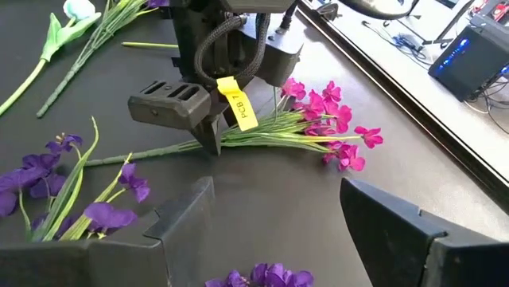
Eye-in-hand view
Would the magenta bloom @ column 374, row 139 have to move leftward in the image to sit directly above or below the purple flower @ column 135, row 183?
yes
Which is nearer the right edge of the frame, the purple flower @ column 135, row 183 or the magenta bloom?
the magenta bloom
